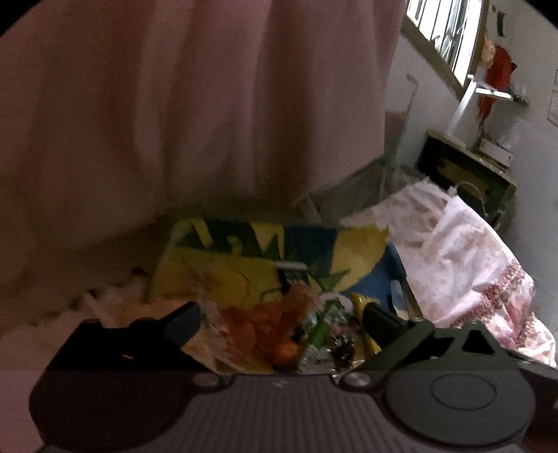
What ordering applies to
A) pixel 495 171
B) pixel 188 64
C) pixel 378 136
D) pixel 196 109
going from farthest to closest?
pixel 495 171
pixel 378 136
pixel 196 109
pixel 188 64

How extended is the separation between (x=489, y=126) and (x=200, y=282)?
1.906m

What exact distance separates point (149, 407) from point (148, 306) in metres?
0.206

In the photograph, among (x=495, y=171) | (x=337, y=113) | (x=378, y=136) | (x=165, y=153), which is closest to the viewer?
(x=165, y=153)

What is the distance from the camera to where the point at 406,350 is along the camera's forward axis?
7.5cm

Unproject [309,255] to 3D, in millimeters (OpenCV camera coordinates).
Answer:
(43, 21, 414)

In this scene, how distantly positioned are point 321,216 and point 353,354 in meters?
0.298

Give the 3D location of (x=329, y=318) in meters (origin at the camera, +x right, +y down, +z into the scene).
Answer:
(0.055, 0.091, 0.297)

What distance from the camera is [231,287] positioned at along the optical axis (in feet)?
1.094

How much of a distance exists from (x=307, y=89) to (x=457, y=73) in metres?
1.075

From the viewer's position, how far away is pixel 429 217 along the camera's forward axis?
49.5cm

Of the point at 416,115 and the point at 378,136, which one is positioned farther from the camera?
the point at 416,115

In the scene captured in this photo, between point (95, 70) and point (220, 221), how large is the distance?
29.6cm

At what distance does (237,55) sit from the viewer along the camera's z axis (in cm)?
22.6

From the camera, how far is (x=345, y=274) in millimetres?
395

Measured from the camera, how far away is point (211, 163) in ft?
1.123

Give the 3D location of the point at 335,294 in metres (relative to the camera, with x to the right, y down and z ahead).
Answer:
(0.075, 0.075, 0.359)

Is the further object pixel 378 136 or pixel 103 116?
pixel 378 136

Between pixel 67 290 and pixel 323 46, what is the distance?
0.450m

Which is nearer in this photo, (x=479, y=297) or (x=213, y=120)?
(x=213, y=120)

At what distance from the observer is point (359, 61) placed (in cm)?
28.7

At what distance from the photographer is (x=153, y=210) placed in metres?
0.333

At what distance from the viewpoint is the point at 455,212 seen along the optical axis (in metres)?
0.469
